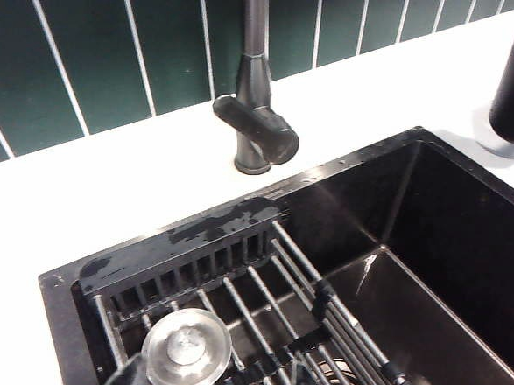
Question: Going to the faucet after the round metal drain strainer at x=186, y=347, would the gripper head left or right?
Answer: right

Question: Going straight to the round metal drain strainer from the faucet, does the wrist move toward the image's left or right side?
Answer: left

